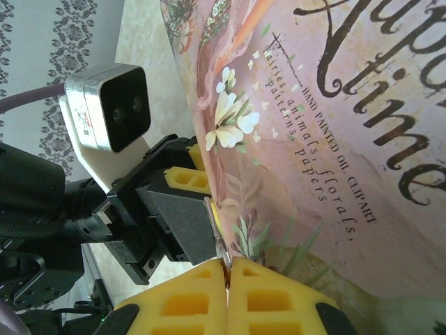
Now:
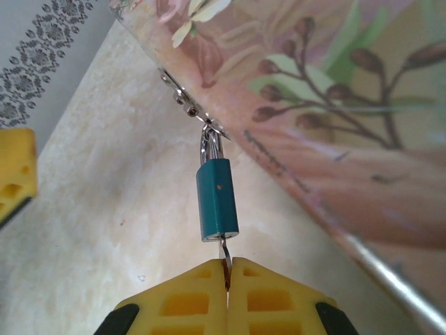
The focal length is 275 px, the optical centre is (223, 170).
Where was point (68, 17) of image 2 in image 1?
[81, 13]
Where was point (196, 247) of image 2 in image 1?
hidden
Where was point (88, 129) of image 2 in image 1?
hidden
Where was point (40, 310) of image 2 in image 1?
[140, 292]
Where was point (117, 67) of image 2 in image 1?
hidden
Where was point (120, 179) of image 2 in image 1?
hidden
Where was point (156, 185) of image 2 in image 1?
hidden
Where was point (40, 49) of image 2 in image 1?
[68, 55]
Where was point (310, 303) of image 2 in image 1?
on the gripper
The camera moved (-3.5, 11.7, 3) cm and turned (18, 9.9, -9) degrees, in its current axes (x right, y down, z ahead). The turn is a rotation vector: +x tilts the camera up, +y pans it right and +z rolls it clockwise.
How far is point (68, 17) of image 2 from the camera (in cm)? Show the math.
In image 1: (81, 13)
Lens distortion: small
Without the rotation = (81, 13) rotated by (-18, -9.9, 9) degrees = (59, 81)
Shift in y = 81 - 17 = 64 px
Pixels from centre = 81 - 170 = -89 px
Depth = (focal length * move down - pixels from centre * move ahead) / shift = (275 * 11.7 - (-89) * 3) / 64 = (3217.5 - (-267)) / 64 = 3484.5 / 64 = 54.4 cm
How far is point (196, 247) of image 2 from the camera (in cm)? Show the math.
In image 1: hidden, so can't triangulate
Depth by eye: about 15.7 cm
